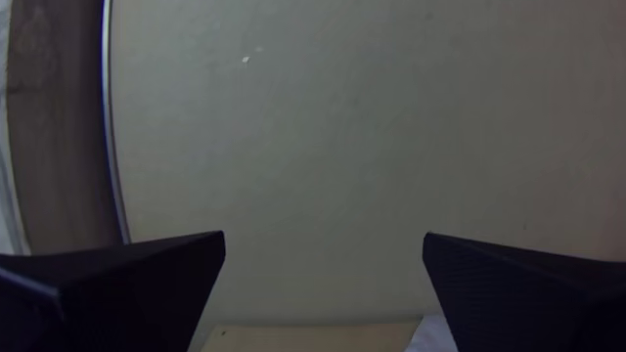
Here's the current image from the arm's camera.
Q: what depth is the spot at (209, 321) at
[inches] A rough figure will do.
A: 24
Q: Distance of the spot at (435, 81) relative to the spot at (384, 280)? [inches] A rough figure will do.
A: 13
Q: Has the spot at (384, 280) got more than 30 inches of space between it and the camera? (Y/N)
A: N
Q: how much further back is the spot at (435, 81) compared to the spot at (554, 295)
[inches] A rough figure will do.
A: 17
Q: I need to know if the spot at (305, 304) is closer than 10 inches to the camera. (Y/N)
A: N
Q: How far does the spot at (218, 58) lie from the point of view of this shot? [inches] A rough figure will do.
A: 20
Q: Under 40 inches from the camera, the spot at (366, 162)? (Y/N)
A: Y
